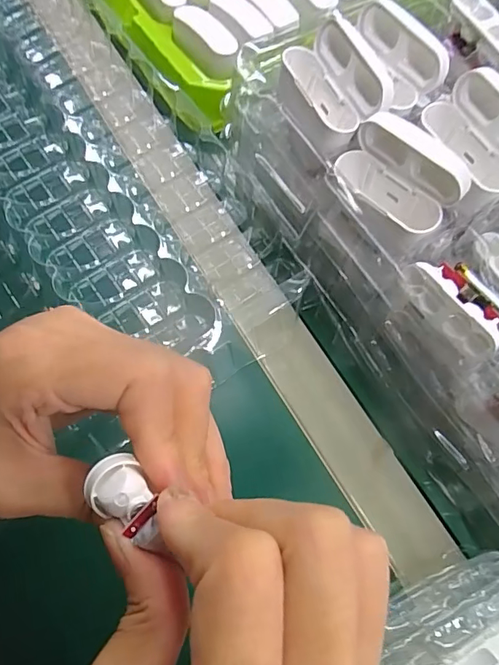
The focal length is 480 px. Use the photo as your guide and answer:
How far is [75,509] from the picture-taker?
0.153 m

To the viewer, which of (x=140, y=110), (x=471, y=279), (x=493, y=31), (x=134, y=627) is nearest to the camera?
(x=134, y=627)

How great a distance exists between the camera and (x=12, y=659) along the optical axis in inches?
10.06

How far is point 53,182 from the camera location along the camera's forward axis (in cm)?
35.9

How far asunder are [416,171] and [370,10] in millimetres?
108

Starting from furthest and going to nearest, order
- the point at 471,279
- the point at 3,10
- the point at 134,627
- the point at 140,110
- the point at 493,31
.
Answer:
the point at 3,10
the point at 140,110
the point at 493,31
the point at 471,279
the point at 134,627

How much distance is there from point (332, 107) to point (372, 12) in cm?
6.1

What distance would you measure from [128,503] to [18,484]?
0.047m

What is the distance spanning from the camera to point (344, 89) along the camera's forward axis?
293 millimetres

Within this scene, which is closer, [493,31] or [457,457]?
[457,457]

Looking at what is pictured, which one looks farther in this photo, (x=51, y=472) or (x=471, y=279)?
(x=471, y=279)

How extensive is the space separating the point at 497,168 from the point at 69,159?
28.4cm

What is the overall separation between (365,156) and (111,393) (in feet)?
0.702

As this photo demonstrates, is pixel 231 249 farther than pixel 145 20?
No

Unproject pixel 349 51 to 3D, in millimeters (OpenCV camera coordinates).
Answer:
(52, -150, 294)

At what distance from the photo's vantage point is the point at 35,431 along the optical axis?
0.492 feet

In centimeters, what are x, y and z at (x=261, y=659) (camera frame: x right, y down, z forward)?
(0.2, 6.3, 8.3)

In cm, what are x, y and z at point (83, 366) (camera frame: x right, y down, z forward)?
(-5.0, 1.1, 13.6)

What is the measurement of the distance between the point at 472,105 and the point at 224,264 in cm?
16.8

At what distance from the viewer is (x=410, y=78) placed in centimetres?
31.0

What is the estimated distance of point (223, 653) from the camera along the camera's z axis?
0.083 m

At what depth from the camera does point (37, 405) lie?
0.454 ft

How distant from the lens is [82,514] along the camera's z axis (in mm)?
153
